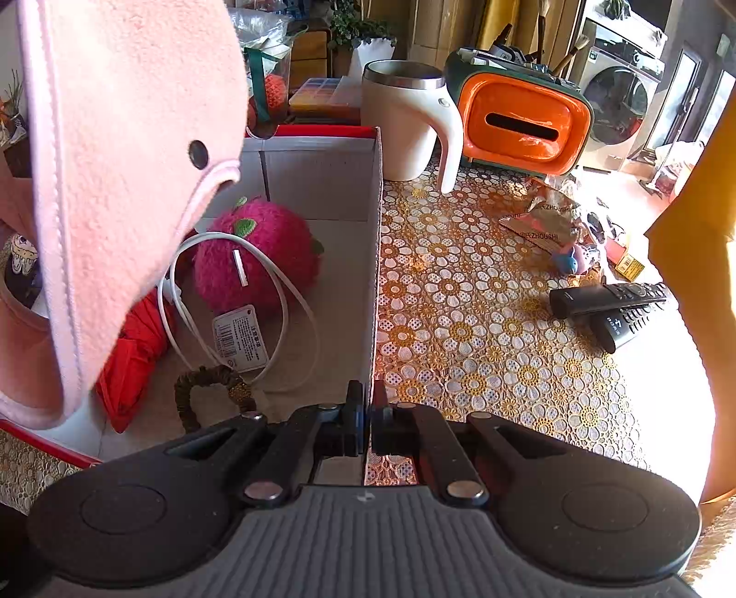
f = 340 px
Q1. How much distance separates the camera from the surface at (303,163)?
A1. ~277 mm

Q2. I want to know how far the surface at (441,209) is from the camera.
A2. ~357 mm

Q3. Depth to the surface at (440,576), please.
A3. ~36 mm

Q4. Compute the depth of the surface at (273,176) in camera coordinates.
A4. ~287 mm

Q5. What's farther from the viewpoint: the surface at (628,252) or the surface at (312,87)?
A5. The surface at (312,87)

Q6. Tell me how far into the scene the surface at (596,371) sits, measured from the camera.
A6. ~249 mm

Q7. how far between the surface at (303,163) and the surface at (273,176)
A7. ~31 mm

